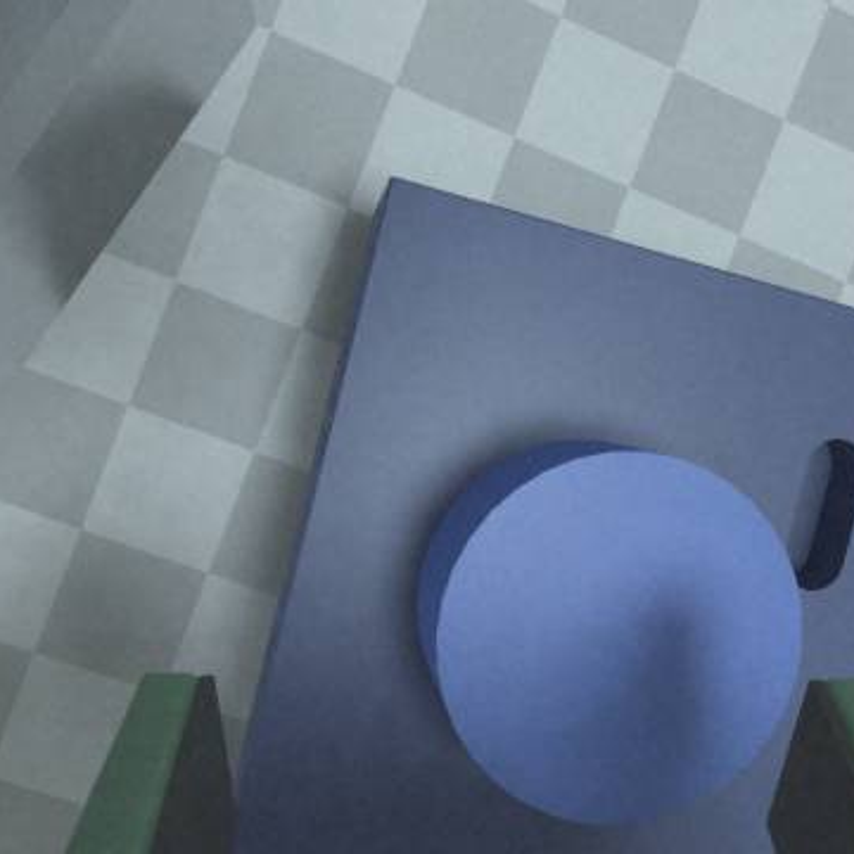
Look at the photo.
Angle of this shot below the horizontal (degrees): 82
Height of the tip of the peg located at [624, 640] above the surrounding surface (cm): 2.0
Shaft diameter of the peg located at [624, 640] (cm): 5.0
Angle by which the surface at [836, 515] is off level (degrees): 90
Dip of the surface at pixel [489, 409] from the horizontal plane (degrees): 0
